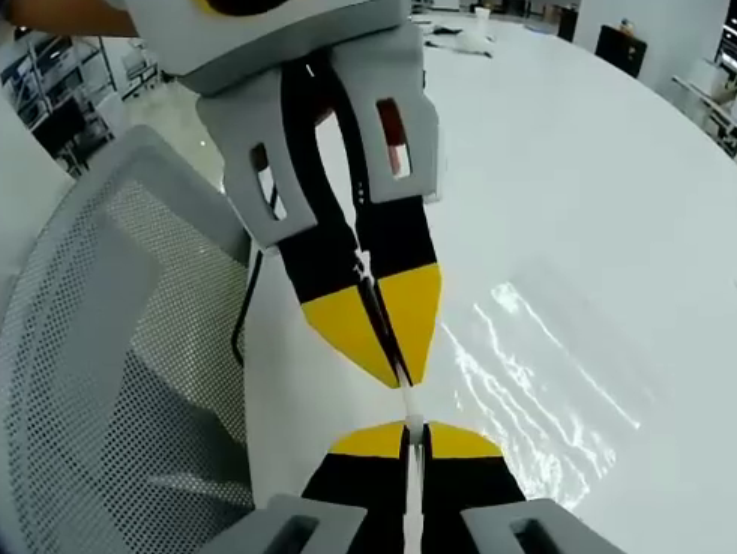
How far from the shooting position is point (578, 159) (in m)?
0.343

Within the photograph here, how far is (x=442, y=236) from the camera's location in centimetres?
27.7

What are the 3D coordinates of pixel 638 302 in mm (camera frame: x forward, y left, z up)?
(214, -247, -26)

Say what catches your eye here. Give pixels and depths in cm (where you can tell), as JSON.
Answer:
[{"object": "bag", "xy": [547, 373], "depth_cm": 19.5}, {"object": "white mesh office chair", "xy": [96, 365]}]

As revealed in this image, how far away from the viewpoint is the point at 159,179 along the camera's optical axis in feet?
0.754

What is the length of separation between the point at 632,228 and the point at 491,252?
0.635 feet

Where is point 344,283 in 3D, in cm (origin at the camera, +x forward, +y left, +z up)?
(10.8, 0.8, -0.2)

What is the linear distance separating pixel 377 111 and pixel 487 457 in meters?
0.111

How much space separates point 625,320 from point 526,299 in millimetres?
100

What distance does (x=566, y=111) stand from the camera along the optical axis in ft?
1.429

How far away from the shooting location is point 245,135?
98 mm

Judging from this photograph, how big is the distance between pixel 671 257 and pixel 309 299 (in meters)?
0.385

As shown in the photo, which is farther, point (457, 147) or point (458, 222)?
point (457, 147)

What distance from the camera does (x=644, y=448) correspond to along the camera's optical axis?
0.144 metres

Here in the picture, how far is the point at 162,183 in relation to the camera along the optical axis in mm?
233

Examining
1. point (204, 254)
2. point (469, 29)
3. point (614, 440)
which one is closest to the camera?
point (614, 440)

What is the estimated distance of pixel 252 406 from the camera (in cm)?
20.3

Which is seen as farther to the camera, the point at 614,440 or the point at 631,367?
the point at 631,367
